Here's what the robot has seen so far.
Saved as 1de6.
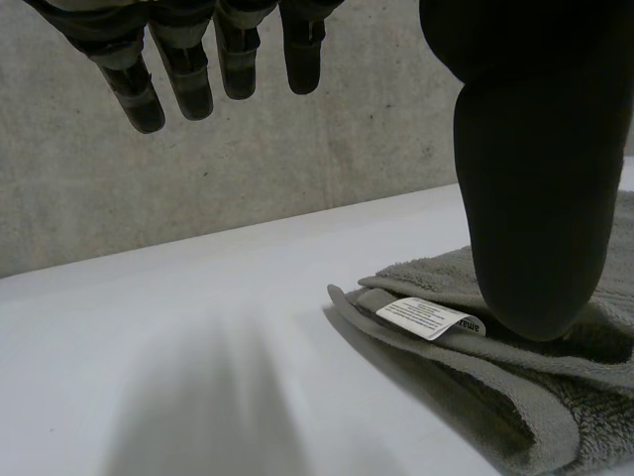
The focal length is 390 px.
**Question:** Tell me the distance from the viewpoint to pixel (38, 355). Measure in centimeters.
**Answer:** 36.1

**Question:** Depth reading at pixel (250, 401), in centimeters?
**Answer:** 29.1

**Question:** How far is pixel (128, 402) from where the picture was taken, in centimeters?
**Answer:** 30.0

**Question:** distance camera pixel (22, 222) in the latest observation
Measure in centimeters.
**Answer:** 57.1

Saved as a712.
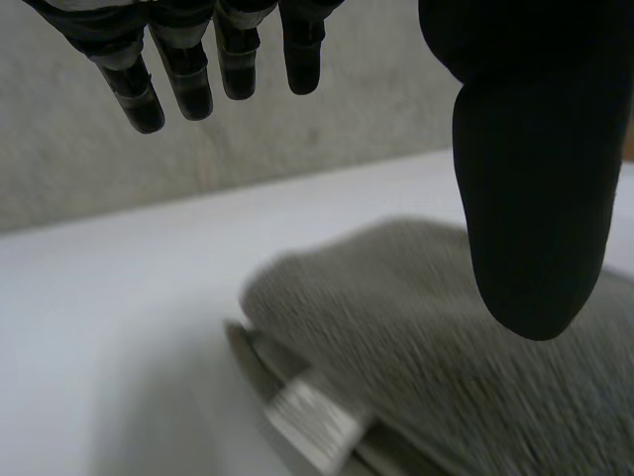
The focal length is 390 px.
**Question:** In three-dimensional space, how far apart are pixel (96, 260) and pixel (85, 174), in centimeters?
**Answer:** 16.5

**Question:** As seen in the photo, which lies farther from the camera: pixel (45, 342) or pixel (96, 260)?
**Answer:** pixel (96, 260)

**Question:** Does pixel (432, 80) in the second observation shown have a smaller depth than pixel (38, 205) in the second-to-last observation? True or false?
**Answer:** False.

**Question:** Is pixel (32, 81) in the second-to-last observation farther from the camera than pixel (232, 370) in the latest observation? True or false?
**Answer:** True.

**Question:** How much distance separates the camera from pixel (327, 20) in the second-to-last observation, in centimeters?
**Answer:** 65.4

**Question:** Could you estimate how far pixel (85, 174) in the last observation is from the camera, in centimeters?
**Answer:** 56.3

